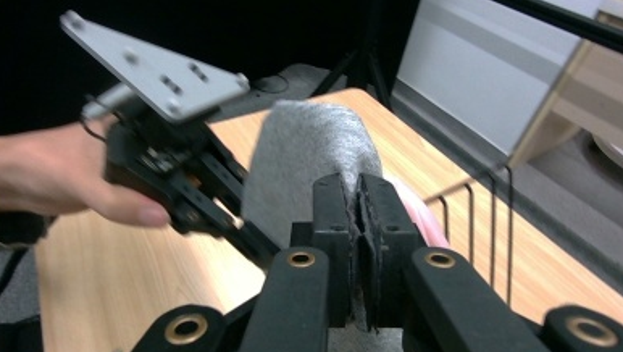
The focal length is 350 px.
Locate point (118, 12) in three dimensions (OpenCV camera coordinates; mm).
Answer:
(-657, -559, 1212)

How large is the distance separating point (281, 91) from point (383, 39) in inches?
21.49

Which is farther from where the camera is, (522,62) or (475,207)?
(522,62)

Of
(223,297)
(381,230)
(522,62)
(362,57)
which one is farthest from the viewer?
(362,57)

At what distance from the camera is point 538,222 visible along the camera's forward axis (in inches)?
51.21

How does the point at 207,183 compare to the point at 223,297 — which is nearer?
the point at 207,183

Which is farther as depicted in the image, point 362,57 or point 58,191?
point 362,57

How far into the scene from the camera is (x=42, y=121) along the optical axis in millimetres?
1267

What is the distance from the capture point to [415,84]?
1786 mm

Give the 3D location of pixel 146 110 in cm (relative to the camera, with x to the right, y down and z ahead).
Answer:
(-9.5, -3.8, 20.5)

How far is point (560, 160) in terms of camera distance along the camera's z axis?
158.6 cm

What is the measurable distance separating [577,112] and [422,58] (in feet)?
2.35

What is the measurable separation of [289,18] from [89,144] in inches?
59.55

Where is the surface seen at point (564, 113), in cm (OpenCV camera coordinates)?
(93.4, -23.0, 126.5)

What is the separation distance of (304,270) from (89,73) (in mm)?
1482

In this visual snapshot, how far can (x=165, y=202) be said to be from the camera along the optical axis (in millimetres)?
219

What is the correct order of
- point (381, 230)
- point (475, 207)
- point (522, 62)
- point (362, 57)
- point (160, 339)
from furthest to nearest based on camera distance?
point (362, 57) > point (522, 62) > point (475, 207) > point (381, 230) > point (160, 339)

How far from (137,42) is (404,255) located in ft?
0.61

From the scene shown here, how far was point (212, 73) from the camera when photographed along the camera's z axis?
21.2cm

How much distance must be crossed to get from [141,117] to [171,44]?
133.9 cm

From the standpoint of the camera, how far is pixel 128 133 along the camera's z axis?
0.22m

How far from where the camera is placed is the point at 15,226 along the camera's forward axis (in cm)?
28.0

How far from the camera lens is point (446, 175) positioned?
1.874 ft
